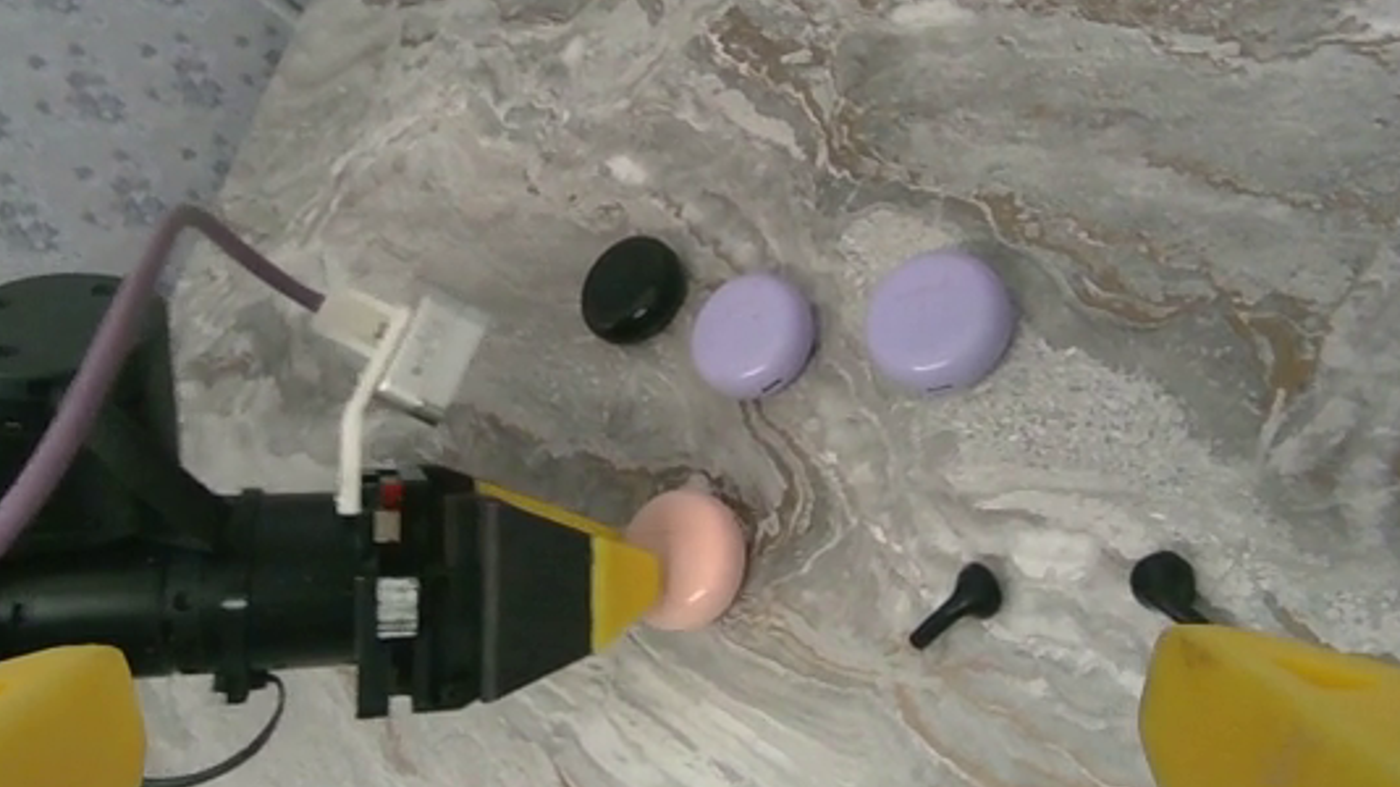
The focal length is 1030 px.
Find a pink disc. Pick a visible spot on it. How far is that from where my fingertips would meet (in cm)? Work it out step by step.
Where the fingertips would meet: pixel (642, 684), depth ≈ 9.4 cm
Pink disc: pixel (682, 525), depth ≈ 35.7 cm
Ahead = object depth − fingertip depth = 35.7 − 9.4 = 26.3 cm
Right of the fingertips ≈ 1.7 cm
Down from the fingertips ≈ 4.5 cm
Straight-line distance = √(ahead² + right² + down²) = √(26.3² + 1.7² + 4.5²) = 26.7 cm
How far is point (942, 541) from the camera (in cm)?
32.1
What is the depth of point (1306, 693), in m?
0.075
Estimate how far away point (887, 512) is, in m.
0.337
